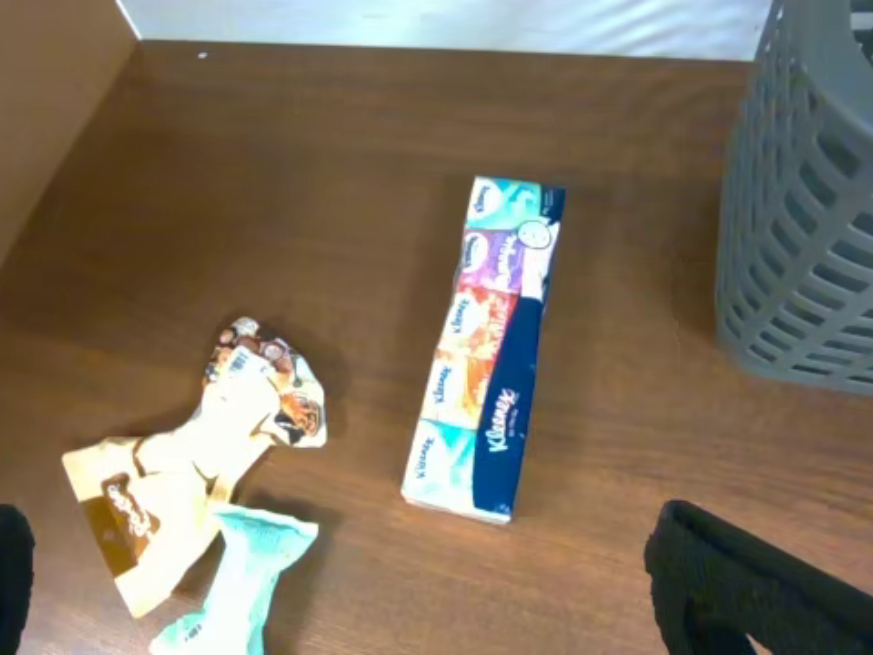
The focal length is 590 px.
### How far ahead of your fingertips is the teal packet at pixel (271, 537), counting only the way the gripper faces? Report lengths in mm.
Approximately 248 millimetres

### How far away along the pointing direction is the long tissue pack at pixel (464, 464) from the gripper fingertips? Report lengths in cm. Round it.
Approximately 24 centimetres

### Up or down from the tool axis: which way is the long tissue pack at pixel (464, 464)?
Down

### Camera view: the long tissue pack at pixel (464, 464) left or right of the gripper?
Right

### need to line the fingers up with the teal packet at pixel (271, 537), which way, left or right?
Left

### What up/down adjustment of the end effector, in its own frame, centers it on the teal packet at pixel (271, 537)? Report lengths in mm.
253 millimetres down

